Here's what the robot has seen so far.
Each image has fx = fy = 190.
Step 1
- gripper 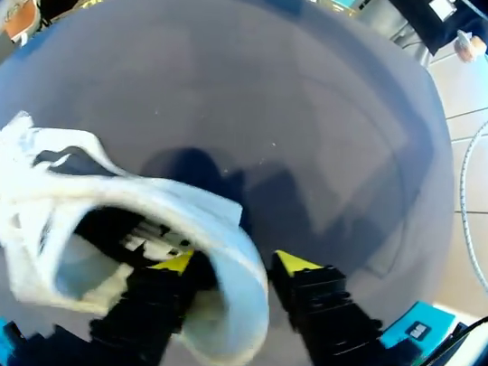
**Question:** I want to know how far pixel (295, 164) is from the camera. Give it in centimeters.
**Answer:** 18.1 cm

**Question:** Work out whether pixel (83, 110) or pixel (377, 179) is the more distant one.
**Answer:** pixel (377, 179)

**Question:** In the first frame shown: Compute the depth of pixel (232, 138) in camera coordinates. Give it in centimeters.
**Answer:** 16.9 cm

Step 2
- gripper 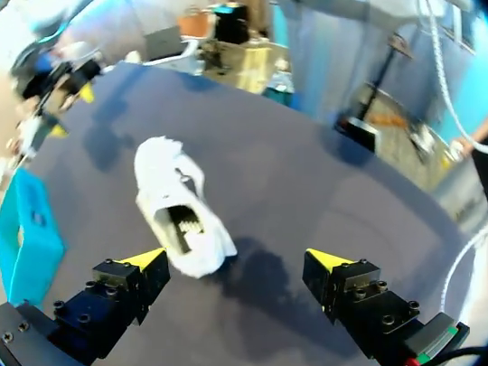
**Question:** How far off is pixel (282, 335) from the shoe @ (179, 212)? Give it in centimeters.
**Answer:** 26.1 cm

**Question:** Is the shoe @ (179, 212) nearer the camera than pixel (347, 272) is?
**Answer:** no

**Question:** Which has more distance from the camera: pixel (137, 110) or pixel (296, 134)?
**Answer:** pixel (137, 110)

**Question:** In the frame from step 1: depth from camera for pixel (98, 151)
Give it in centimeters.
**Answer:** 14.1 cm

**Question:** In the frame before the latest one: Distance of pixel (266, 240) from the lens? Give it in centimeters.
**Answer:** 17.3 cm

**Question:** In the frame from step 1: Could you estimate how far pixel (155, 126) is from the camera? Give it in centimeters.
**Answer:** 15.5 cm

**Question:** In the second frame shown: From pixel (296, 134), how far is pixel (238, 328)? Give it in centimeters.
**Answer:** 39.3 cm

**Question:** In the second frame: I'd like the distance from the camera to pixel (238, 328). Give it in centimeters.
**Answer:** 24.5 cm

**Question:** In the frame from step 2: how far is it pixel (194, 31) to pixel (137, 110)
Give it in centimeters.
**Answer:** 142.2 cm

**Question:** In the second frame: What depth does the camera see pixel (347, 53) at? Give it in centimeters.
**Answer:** 44.5 cm

